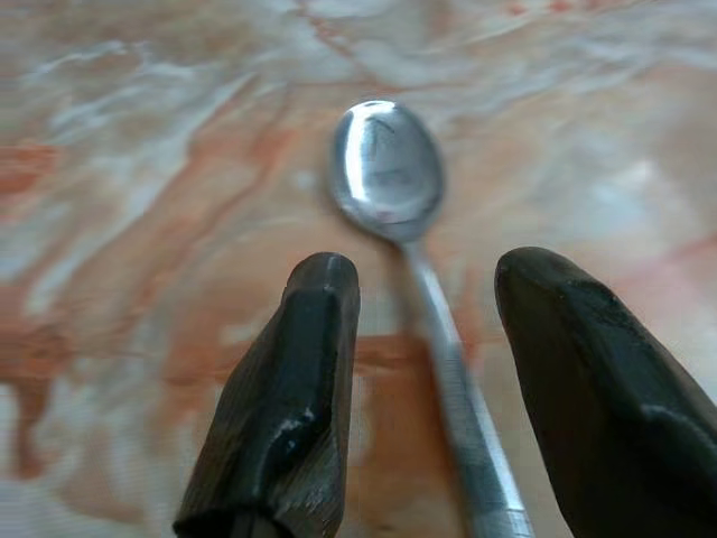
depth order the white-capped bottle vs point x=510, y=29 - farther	no white-capped bottle in this image
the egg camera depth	not in frame
